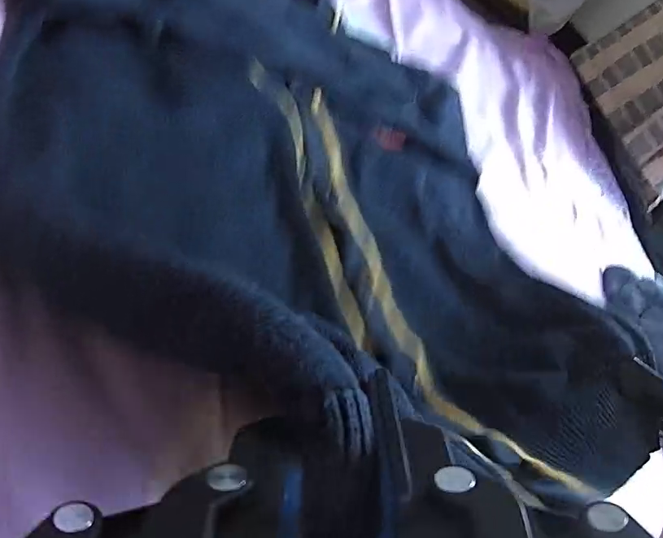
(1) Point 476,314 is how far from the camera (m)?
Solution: 0.275 m
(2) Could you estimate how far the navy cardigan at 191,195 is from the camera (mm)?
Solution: 191 mm
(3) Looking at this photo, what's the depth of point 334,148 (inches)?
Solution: 10.9 in
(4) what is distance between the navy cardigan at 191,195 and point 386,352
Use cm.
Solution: 10.4 cm
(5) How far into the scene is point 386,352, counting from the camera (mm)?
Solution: 213 mm
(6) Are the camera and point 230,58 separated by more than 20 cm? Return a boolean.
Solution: True
